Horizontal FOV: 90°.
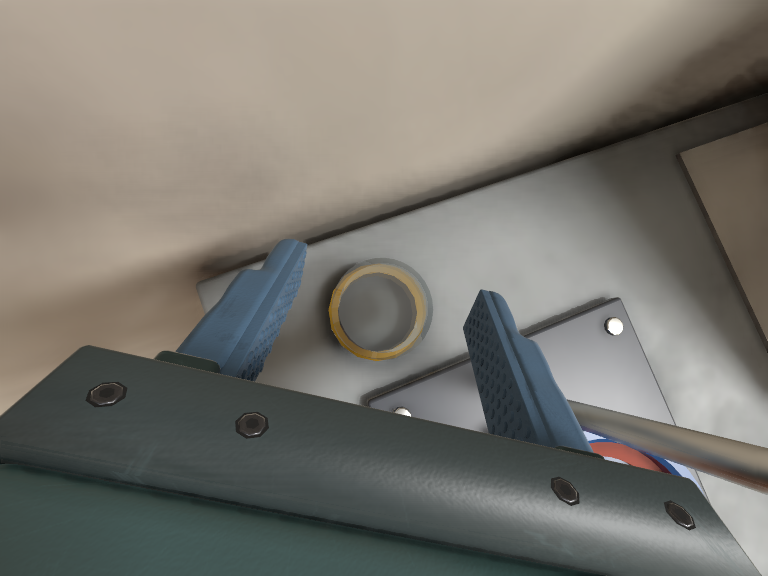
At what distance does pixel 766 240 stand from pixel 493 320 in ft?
0.74

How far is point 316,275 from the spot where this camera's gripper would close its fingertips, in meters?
0.06

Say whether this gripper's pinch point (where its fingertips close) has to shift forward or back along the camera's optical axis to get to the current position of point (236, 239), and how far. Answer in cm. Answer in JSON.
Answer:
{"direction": "forward", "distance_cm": 2.6}

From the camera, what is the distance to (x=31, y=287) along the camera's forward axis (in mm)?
147

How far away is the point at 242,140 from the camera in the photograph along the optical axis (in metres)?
0.11

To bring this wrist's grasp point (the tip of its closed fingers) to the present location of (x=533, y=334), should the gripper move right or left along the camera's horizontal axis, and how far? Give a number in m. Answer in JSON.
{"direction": "right", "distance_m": 0.076}

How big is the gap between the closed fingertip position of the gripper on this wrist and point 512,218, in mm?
103

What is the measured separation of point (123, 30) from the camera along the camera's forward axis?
0.06 metres

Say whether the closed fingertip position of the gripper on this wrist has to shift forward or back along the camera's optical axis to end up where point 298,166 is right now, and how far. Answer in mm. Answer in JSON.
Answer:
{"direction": "back", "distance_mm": 20}

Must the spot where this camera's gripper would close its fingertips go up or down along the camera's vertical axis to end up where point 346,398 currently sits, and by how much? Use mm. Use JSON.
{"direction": "down", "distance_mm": 55}

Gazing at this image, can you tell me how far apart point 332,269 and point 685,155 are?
226 mm

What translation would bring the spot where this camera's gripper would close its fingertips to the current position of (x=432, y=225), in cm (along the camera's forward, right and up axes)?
(5.8, 2.5, 3.4)

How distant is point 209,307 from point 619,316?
8.48 inches

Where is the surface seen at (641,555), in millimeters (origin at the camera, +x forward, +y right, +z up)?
(55, 37, -39)

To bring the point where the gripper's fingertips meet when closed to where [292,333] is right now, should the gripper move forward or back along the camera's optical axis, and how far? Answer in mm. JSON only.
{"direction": "forward", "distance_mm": 40}

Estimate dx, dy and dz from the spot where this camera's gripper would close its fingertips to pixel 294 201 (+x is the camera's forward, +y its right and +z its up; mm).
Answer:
(8, -40, 36)

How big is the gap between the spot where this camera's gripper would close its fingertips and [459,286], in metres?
0.07

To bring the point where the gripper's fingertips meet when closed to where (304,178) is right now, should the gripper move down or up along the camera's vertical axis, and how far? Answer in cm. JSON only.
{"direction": "up", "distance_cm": 4.1}

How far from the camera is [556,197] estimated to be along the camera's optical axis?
22.3cm

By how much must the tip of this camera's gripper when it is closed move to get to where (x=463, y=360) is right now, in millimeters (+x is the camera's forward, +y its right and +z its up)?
(43, 39, -37)
